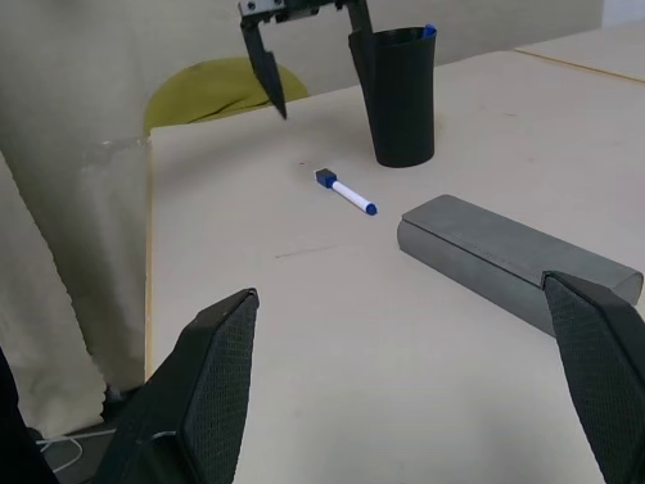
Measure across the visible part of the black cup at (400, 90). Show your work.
Physical size ≈ 12.8 cm
Edges: (391, 31), (412, 164)
Apparent size = √((412 − 391)² + (164 − 31)²) = 135 px
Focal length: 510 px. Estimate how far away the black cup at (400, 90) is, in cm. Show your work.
Distance = focal length × physical size ÷ apparent size = 510 × 12.8 ÷ 135 = 48.4 cm
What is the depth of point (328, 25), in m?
1.044
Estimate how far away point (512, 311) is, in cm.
30.6
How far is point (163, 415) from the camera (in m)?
0.083
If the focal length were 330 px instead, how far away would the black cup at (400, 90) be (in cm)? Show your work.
Distance = focal length × physical size ÷ apparent size = 330 × 12.8 ÷ 135 = 31.3 cm
